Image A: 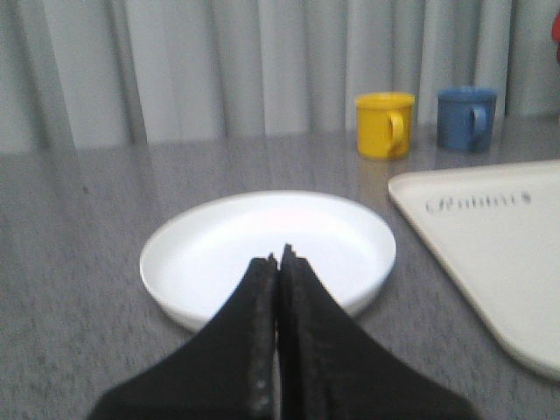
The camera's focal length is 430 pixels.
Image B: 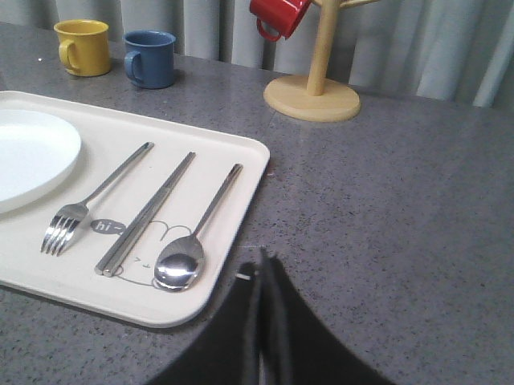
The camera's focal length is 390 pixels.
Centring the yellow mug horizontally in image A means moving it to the left.
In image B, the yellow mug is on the left.
